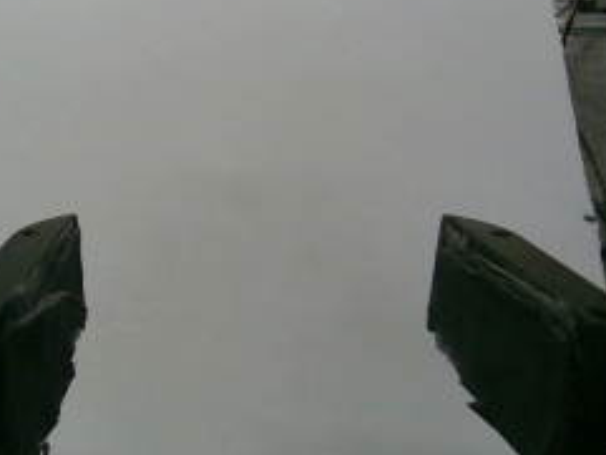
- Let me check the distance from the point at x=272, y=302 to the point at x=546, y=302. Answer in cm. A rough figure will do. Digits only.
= 12
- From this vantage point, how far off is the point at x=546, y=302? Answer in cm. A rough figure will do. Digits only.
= 8
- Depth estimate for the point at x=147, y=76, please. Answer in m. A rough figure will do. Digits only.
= 0.25
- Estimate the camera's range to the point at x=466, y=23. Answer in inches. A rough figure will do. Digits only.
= 10
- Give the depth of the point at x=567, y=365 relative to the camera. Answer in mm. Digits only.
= 72
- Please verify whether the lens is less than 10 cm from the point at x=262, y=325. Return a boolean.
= false
